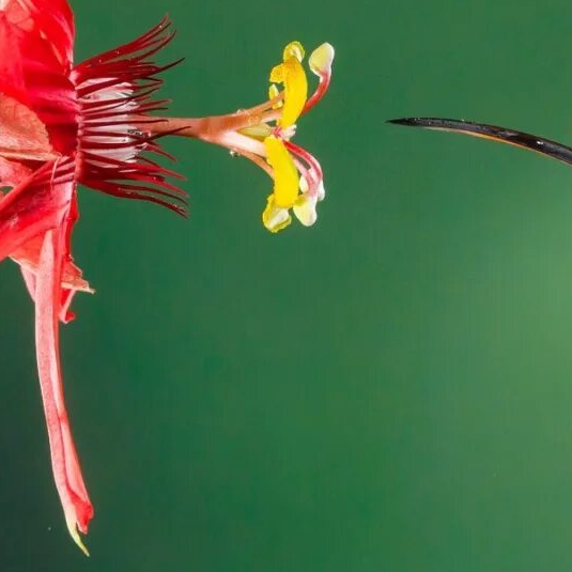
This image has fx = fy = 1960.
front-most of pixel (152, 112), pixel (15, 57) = pixel (15, 57)
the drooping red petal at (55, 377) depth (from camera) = 26 centimeters
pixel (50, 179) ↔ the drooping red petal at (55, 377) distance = 3 centimeters
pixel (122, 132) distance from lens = 27 centimeters
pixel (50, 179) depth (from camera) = 26 centimeters
